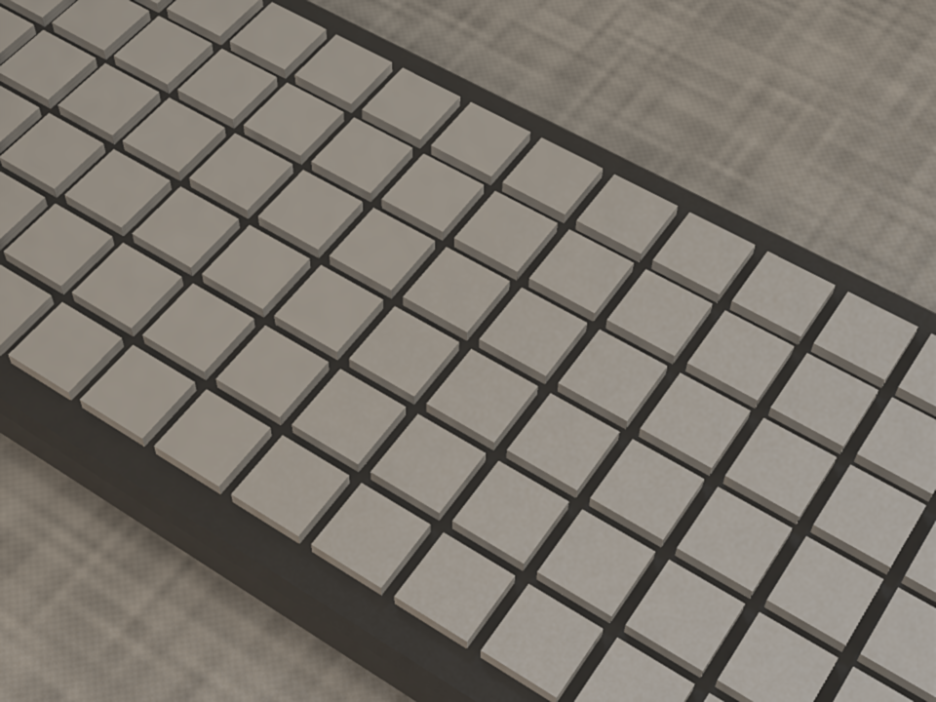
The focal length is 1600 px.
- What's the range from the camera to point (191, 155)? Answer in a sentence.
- The depth is 35.4 centimeters.
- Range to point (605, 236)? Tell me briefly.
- Estimated at 34.3 centimeters.
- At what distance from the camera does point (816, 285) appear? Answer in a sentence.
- I'd estimate 33.7 centimeters.
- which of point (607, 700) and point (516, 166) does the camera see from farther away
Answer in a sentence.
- It would be point (516, 166).
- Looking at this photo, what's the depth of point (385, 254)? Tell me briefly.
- Maybe 33.9 centimeters.
